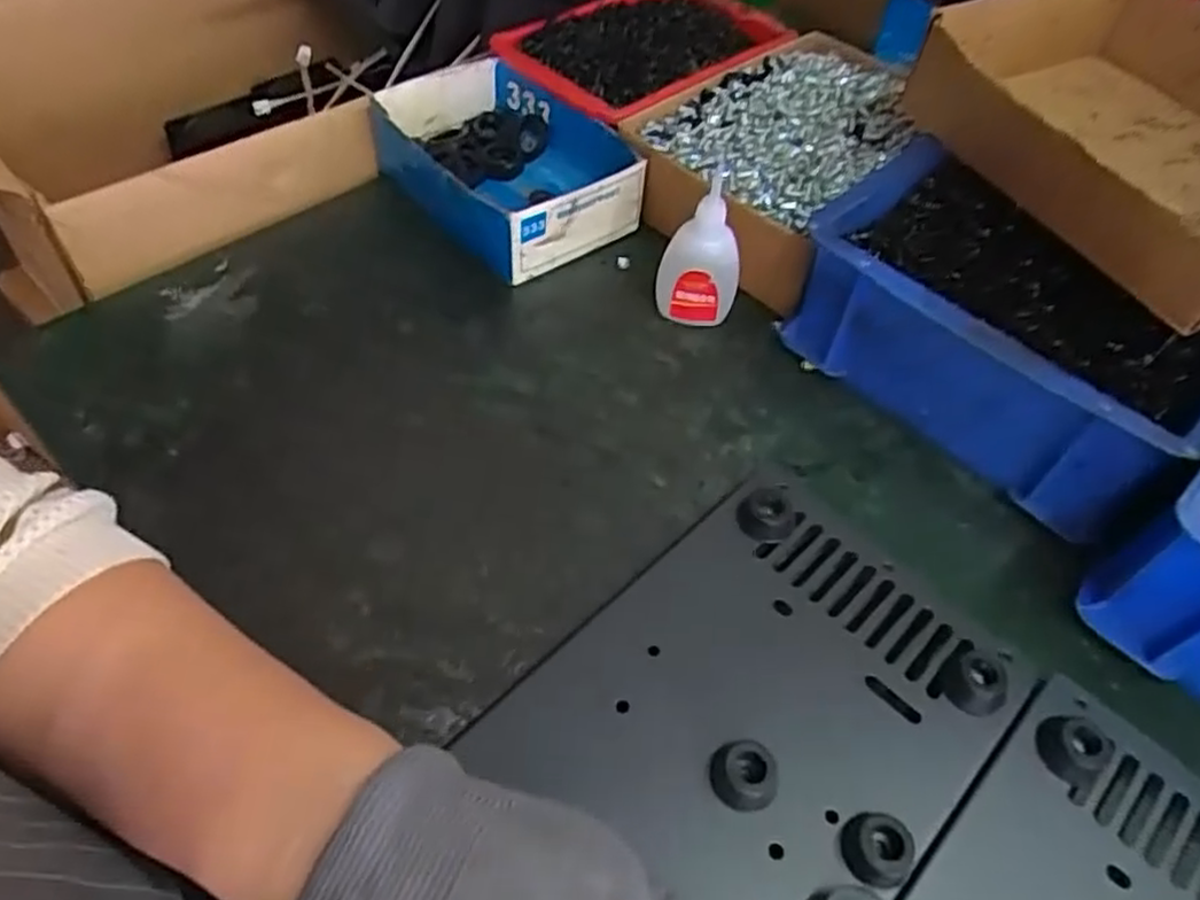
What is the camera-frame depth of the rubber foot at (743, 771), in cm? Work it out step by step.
Edge pixels: (743, 739), (743, 811)
True span parallel to the image plane ≈ 2.7 cm
Apparent span = 811 - 739 = 72 px
Focal length ≈ 800 px
Distance = focal length · true span / apparent span = 800 · 2.7 / 72 = 30.0 cm
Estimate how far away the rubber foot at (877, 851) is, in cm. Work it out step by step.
Edge pixels: (877, 812), (877, 888)
True span parallel to the image plane ≈ 2.7 cm
Apparent span = 888 - 812 = 76 px
Distance = focal length · true span / apparent span = 800 · 2.7 / 76 = 28.4 cm
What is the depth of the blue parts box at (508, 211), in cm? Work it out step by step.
Edge pixels: (412, 79), (608, 244)
True span parallel to the image plane ≈ 16.7 cm
Apparent span = √((608 - 412)² + (244 - 79)²) = 256 px
Distance = focal length · true span / apparent span = 800 · 16.7 / 256 = 52.2 cm
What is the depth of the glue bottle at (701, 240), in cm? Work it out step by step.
Edge pixels: (724, 164), (684, 325)
True span parallel to the image plane ≈ 9.3 cm
Apparent span = √((724 - 684)² + (325 - 164)²) = 166 px
Distance = focal length · true span / apparent span = 800 · 9.3 / 166 = 44.8 cm
